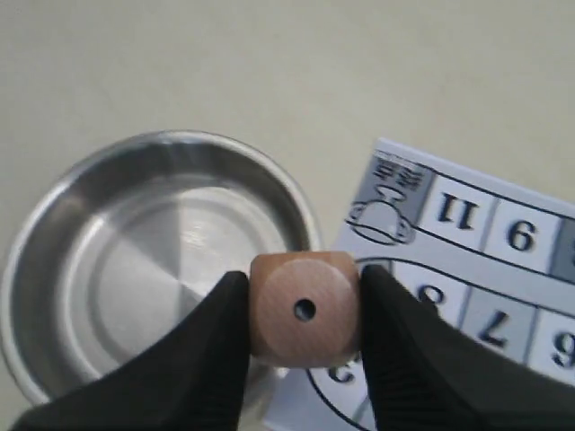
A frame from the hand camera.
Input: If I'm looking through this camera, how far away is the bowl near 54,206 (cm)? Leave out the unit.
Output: 27
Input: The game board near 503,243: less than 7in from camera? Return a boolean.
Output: false
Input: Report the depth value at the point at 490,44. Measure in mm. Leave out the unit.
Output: 370
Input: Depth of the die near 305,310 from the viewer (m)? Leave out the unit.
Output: 0.10
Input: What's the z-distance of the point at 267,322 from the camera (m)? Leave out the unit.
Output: 0.09
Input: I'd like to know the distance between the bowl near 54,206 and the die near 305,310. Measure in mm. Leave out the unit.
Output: 220
